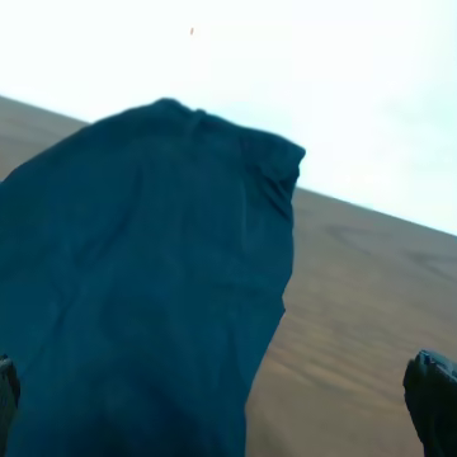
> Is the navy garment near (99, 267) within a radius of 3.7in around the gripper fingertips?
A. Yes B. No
B. No
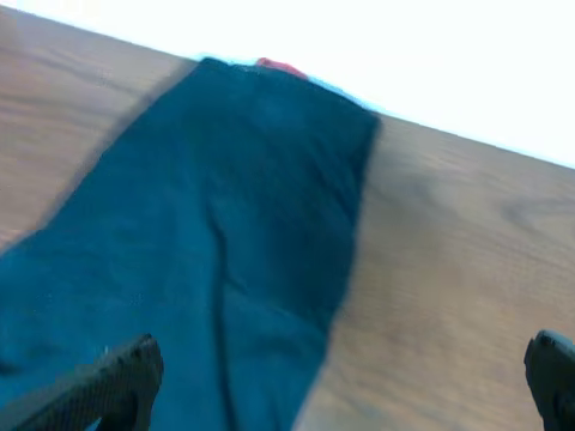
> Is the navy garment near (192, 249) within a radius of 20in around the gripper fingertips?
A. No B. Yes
B. Yes
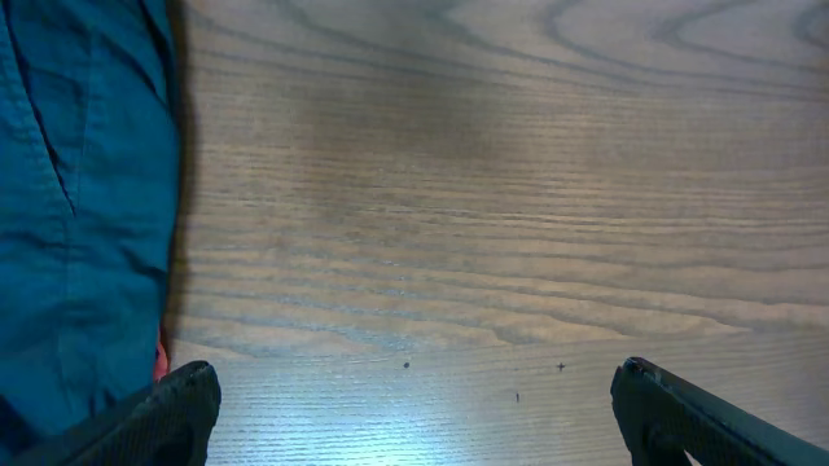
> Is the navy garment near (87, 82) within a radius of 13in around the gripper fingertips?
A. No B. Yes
B. Yes
